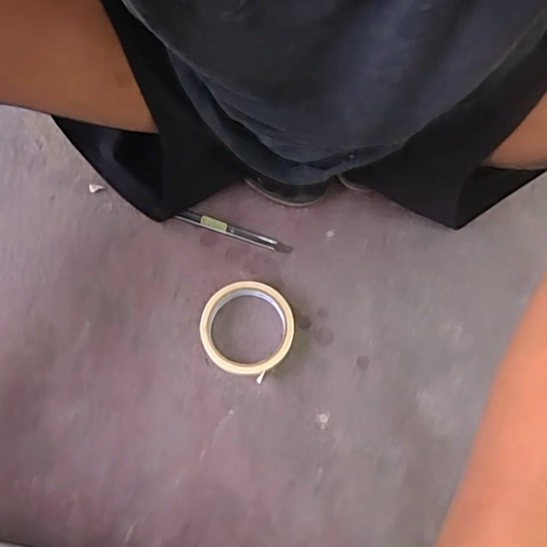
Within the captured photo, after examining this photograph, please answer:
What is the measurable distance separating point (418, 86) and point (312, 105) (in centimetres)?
7.9

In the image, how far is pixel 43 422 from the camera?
0.48m

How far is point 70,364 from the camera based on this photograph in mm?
505

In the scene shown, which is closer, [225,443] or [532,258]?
[225,443]

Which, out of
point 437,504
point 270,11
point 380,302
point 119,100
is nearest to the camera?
point 270,11

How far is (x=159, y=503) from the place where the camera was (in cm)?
45.9

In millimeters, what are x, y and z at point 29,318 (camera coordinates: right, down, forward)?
(-258, 48, 520)

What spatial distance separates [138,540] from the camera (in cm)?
44.7

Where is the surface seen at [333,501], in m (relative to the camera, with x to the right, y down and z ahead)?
(0.058, 0.218, 0.467)

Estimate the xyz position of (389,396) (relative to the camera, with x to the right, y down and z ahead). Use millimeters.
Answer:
(116, 124, 506)

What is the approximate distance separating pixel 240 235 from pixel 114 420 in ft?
0.77

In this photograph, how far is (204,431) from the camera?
1.594 feet

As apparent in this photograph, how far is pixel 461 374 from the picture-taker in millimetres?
515

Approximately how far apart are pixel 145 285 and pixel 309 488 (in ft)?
0.88

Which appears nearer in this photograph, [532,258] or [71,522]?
[71,522]

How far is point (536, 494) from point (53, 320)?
46.8cm

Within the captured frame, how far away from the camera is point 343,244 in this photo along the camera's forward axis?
56.1 centimetres

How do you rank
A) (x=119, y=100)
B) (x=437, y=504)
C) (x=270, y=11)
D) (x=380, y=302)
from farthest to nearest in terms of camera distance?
1. (x=380, y=302)
2. (x=437, y=504)
3. (x=119, y=100)
4. (x=270, y=11)

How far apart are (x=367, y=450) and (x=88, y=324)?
313mm

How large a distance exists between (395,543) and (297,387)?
171 millimetres

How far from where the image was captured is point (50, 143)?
1.959ft

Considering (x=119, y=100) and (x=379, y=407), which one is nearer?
(x=119, y=100)

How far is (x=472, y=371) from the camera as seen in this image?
1.705 ft
